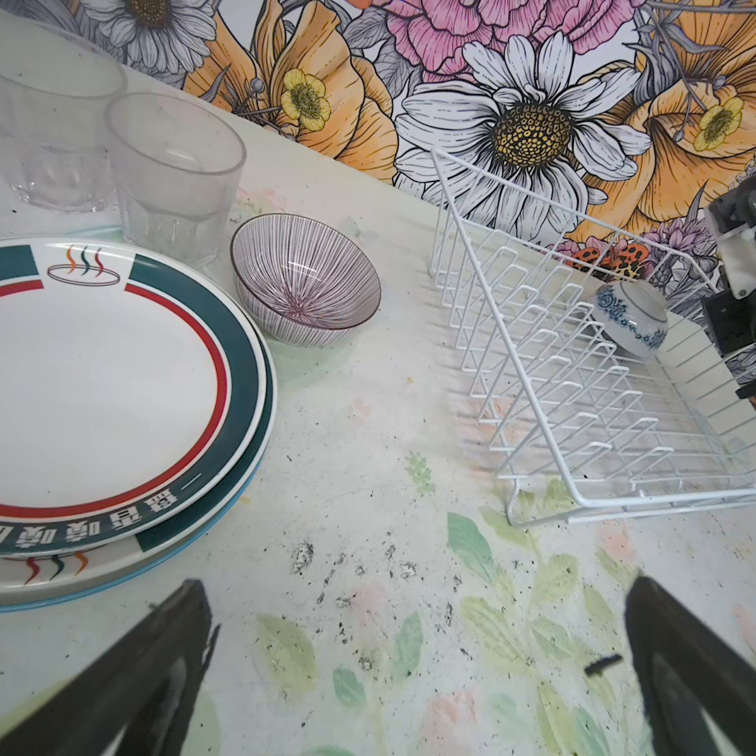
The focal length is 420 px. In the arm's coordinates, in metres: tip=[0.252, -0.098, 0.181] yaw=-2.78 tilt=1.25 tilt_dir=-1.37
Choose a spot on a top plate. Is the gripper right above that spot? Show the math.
Top plate: pixel (47, 393)
Spot straight below the gripper: (257, 708)
Offset right in the image ≈ -0.140 m
Offset up in the image ≈ 0.115 m
Image right, in the arm's axes = (cos(yaw), sin(yaw)) = (cos(-2.78), sin(-2.78)) = (-0.935, -0.354)
Image up, in the arm's axes = (-sin(yaw), cos(yaw)) = (0.354, -0.935)
Move = offset right · image right + offset up · image up = -0.140 · (-0.935, -0.354) + 0.115 · (0.354, -0.935) = (0.172, -0.058) m
Target = tip + move = (0.252, -0.098) + (0.172, -0.058) = (0.424, -0.156) m
Distance to move = √(0.172² + (-0.058)²) = 0.182 m
Lined up (within 0.02 m)? 0.182 ≥ 0.02, so no
